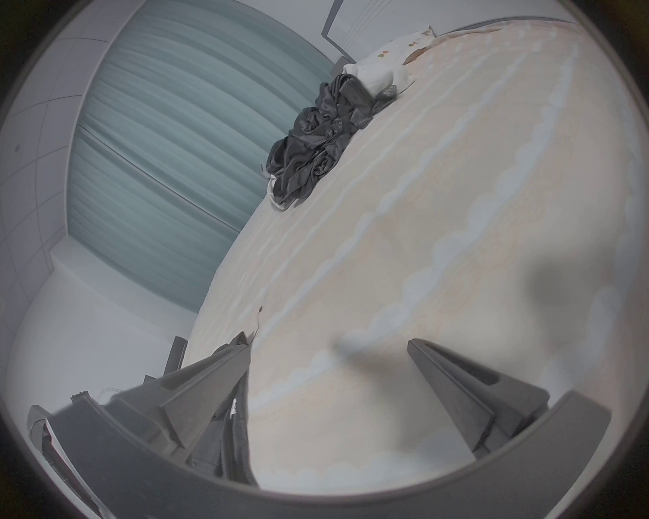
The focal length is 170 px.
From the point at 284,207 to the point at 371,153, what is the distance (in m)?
0.260

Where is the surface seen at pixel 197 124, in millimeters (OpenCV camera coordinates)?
(-1029, -1108, 999)

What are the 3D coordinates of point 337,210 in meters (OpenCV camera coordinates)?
(0.016, -0.060, 0.206)

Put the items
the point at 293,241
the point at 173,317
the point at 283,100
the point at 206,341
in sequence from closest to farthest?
the point at 293,241, the point at 206,341, the point at 283,100, the point at 173,317

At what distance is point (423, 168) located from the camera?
0.412ft

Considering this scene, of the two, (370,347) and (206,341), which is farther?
(206,341)

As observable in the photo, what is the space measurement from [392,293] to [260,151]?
1596 mm

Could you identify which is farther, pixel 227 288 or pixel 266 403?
pixel 227 288

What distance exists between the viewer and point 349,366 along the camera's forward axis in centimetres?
9.6

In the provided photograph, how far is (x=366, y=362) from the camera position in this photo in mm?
90

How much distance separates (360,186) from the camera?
0.633ft

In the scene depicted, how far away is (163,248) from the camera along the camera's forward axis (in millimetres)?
1568

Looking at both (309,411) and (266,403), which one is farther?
(266,403)

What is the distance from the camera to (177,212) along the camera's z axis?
1394mm

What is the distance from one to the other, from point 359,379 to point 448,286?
70mm

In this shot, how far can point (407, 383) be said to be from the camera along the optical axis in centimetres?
6.8

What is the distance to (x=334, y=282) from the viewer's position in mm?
146

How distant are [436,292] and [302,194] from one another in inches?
11.96

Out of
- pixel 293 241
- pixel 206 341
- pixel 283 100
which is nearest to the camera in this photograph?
pixel 293 241

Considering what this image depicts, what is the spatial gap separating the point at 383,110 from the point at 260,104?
134.3 cm

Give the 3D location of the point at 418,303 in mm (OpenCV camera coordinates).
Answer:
(51, 23, 85)

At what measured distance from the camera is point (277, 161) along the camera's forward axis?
324mm

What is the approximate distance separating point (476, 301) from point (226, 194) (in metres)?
1.778
